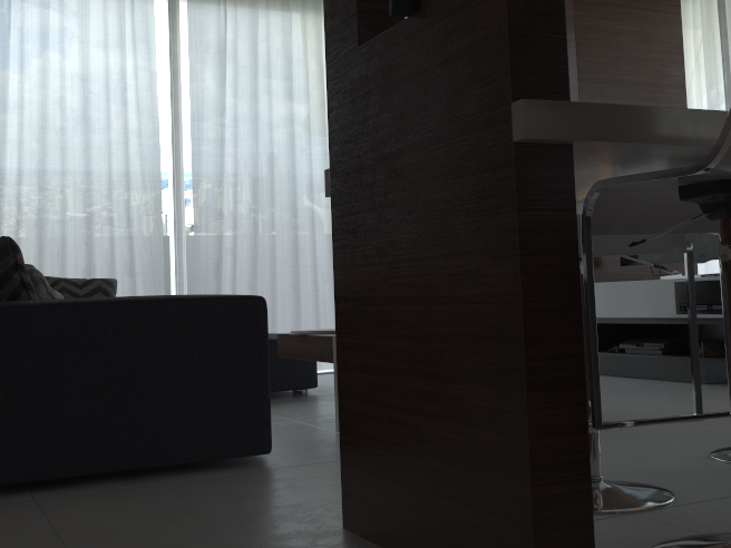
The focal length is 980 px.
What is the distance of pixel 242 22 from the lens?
645 cm

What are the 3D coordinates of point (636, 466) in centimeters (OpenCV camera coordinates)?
(72, 51, 262)

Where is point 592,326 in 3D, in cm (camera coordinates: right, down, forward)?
(42, 10, 182)

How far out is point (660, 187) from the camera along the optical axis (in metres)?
1.81

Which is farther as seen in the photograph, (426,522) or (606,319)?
(606,319)

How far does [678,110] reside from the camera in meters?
1.54

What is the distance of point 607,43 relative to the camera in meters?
5.53

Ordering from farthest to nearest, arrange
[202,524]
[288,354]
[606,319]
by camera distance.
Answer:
[606,319], [288,354], [202,524]

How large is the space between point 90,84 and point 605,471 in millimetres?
4496

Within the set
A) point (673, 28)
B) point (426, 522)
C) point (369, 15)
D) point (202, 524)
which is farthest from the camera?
point (673, 28)

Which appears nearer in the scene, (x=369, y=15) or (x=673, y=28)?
(x=369, y=15)

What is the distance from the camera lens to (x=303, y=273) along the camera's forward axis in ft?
21.5

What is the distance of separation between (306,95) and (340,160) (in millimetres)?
4618

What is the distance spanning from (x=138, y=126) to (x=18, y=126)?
2.28ft

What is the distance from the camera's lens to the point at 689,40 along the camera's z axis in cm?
671

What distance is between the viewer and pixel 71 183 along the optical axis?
603 centimetres

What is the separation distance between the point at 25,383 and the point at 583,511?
1.72 m

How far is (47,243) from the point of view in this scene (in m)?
5.92

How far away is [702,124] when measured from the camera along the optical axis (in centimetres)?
156

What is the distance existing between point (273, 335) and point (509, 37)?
154 inches

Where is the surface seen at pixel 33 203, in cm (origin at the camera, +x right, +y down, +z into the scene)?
(-196, -42, 591)

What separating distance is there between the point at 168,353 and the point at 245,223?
361 centimetres

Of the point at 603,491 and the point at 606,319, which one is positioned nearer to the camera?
the point at 603,491
